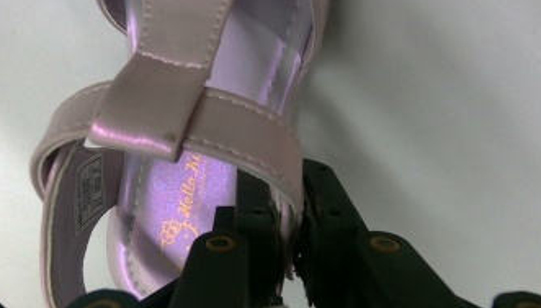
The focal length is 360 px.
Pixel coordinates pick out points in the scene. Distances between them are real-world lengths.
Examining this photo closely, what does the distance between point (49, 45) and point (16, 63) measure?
1.5cm

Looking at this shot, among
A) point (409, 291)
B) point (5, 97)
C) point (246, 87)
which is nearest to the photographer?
point (409, 291)

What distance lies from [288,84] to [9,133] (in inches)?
4.29

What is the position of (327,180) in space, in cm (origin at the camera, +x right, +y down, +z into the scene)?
(1.4, 0.7, 9.1)

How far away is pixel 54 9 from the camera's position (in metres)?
0.123

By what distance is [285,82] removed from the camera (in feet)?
0.357

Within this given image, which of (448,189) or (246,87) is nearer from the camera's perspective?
(246,87)

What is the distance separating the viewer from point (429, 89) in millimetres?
130

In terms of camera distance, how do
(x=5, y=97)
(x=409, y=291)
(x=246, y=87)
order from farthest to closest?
(x=5, y=97)
(x=246, y=87)
(x=409, y=291)

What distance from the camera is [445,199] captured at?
0.452 ft

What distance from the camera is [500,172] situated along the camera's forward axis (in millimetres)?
136

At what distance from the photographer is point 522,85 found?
5.11 inches

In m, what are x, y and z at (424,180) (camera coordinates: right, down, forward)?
(0.058, 0.010, 0.136)

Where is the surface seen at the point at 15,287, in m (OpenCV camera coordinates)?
(-0.109, 0.057, 0.143)

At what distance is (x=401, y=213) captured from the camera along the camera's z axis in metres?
0.139

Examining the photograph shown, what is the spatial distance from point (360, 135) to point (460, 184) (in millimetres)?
42

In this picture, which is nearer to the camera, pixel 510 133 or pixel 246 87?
pixel 246 87

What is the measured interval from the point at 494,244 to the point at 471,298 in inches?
0.96

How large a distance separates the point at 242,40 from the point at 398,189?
80 mm

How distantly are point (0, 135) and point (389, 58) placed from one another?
0.148m

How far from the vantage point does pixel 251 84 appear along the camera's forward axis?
10.8cm

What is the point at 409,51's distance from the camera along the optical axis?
0.127 m
